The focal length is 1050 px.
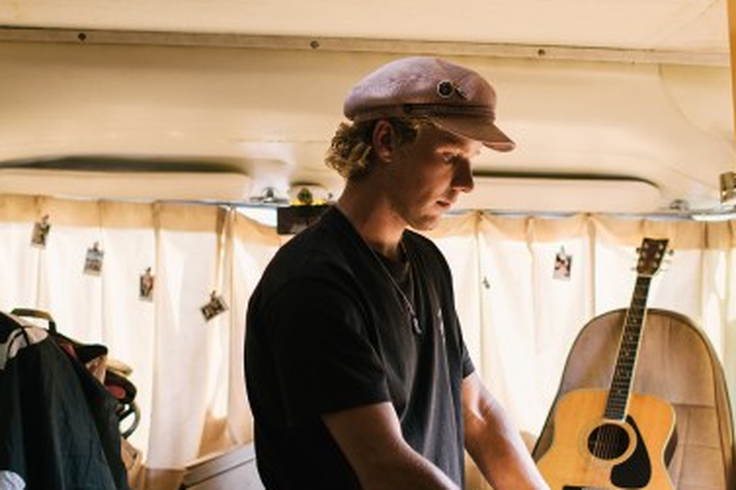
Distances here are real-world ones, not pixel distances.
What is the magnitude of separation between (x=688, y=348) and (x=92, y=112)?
2.04 m

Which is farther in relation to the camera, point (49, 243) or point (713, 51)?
point (49, 243)

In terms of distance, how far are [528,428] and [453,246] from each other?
677 mm

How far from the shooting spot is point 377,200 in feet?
6.02

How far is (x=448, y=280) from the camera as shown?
2028 mm

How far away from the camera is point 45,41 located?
316 centimetres

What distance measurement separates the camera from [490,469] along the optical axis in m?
2.07

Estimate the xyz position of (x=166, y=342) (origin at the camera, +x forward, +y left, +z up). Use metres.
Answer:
(3.65, 0.70, -0.34)

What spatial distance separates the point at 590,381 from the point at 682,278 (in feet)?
1.80

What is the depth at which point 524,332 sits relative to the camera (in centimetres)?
366

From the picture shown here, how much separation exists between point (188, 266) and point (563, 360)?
135 centimetres

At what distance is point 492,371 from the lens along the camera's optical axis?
362 centimetres

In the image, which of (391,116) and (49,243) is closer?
(391,116)

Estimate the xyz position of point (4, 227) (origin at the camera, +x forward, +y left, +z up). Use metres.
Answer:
(3.62, 1.24, 0.06)

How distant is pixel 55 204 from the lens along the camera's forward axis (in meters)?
3.63

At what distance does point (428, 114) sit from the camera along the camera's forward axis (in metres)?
1.85

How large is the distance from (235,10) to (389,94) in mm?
983

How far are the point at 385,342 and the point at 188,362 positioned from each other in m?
2.06

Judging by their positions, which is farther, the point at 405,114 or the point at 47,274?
the point at 47,274

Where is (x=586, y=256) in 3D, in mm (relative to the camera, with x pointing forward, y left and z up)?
(3648, -763, -42)

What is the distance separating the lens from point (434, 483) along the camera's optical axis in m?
1.53

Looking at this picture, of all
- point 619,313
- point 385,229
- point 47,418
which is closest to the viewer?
point 385,229

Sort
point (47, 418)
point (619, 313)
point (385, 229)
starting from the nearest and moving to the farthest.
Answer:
point (385, 229), point (47, 418), point (619, 313)
